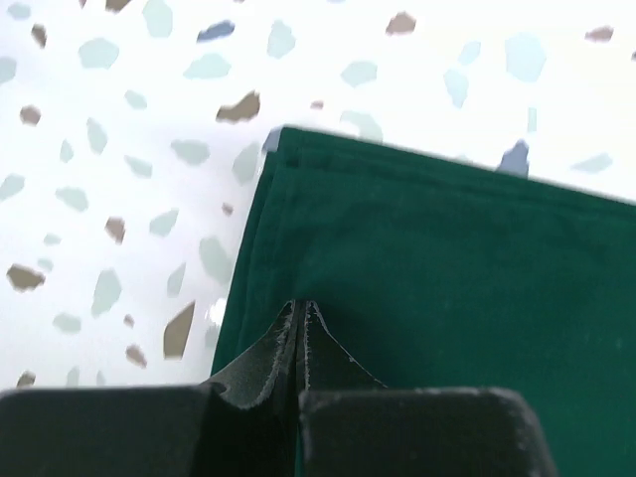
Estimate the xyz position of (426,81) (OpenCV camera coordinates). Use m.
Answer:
(0.039, -0.060, 0.145)

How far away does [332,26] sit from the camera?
0.493 ft

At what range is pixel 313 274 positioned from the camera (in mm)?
155

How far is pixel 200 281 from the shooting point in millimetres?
161

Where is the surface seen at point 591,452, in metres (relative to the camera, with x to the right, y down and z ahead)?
(0.097, 0.077, 0.139)

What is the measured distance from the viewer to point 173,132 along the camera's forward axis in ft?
0.531

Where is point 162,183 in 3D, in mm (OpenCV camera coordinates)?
(-69, -25, 163)

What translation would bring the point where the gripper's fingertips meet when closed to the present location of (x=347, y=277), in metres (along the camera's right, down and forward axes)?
(0.017, -0.010, 0.005)

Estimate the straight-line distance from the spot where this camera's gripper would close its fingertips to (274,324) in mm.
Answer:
34

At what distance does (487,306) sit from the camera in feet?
0.476

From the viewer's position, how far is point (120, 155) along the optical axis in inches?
6.53

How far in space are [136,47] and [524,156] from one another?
16.3 cm

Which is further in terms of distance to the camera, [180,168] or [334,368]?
[180,168]

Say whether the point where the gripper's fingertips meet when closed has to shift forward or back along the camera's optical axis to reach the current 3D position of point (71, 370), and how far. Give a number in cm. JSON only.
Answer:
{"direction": "forward", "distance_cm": 2.4}

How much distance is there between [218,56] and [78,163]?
0.256 ft

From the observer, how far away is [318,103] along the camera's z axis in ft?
0.498

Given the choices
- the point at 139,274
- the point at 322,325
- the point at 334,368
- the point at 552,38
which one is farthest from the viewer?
the point at 139,274

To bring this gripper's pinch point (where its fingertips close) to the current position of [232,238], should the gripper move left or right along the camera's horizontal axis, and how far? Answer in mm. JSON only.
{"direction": "left", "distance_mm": 30}

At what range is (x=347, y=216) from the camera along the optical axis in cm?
15.2

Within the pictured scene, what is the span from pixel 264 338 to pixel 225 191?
7.7 cm

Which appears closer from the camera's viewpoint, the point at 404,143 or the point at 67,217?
the point at 404,143

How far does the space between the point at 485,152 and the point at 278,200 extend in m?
0.080

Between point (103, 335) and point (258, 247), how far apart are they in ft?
0.269

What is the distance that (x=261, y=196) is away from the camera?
0.514 ft

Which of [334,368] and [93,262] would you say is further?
[93,262]

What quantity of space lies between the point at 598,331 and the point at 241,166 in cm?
14.8

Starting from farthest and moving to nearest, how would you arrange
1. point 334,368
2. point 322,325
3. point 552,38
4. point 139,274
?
point 139,274 > point 552,38 > point 322,325 > point 334,368
